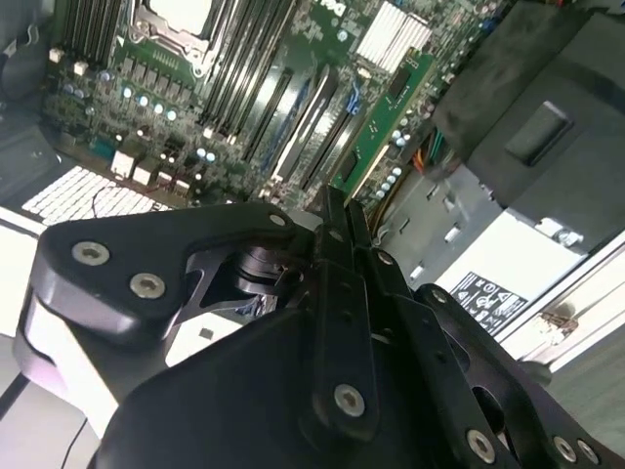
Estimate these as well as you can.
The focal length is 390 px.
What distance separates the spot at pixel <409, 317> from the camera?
97 mm
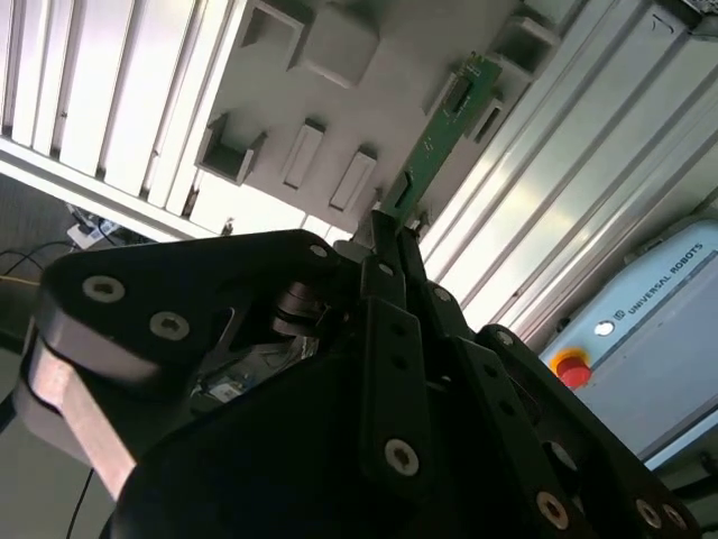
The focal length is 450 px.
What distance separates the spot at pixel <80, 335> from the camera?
68 mm
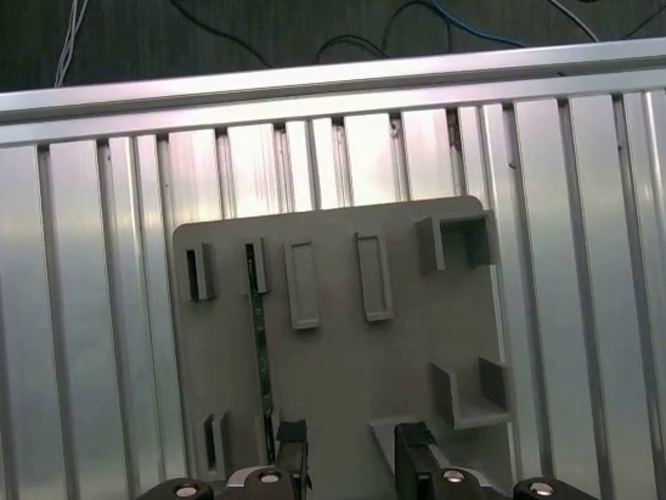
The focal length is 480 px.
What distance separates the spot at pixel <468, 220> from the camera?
297 mm
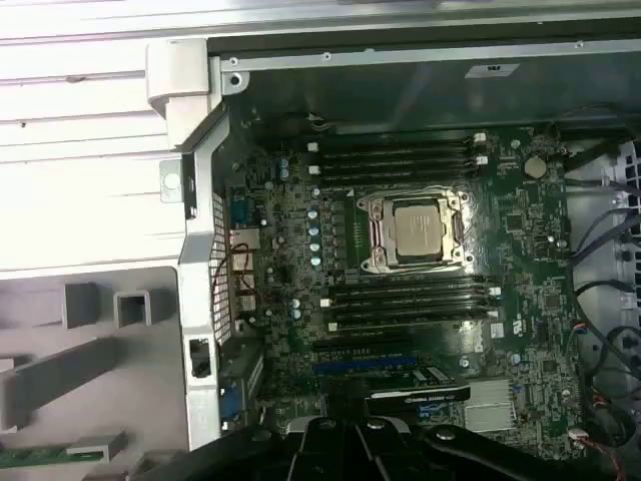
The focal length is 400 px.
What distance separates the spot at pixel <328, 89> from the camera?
268 mm
